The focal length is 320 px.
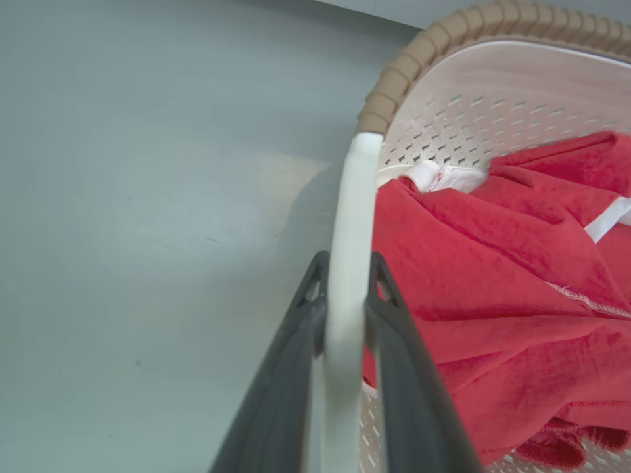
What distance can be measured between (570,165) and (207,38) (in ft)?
0.78

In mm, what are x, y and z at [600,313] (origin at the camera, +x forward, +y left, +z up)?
(153, -150, -40)

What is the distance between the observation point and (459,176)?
0.675 ft

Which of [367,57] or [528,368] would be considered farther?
[367,57]

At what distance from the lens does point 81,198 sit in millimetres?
200

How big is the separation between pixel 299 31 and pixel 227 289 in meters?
0.18

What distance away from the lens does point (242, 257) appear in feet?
0.71

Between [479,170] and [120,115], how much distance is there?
0.738 feet

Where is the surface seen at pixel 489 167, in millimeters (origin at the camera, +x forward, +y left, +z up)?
(203, -113, 45)

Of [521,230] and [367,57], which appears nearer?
[521,230]

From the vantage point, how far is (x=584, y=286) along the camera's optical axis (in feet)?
0.52

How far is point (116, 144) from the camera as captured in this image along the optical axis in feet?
0.67

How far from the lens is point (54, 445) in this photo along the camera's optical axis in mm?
195

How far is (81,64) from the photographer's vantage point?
0.652 feet

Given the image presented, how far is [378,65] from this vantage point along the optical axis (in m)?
0.24

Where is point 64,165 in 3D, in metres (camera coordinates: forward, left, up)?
(0.198, 0.145, 0.041)

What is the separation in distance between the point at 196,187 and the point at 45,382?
5.74 inches

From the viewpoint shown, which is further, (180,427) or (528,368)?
(180,427)

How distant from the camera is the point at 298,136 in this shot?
0.23m

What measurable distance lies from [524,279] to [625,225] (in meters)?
0.09

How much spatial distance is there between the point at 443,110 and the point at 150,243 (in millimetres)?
187
